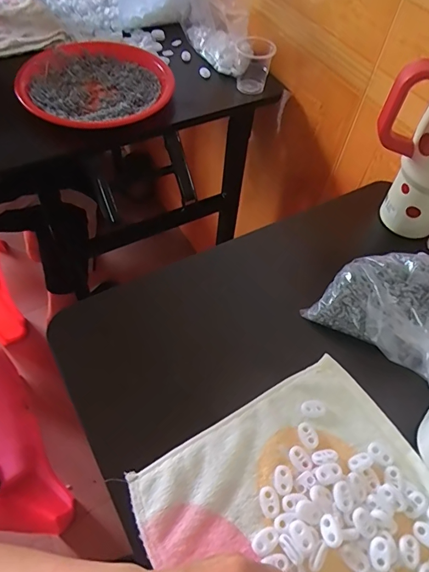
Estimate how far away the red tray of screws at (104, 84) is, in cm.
65.2
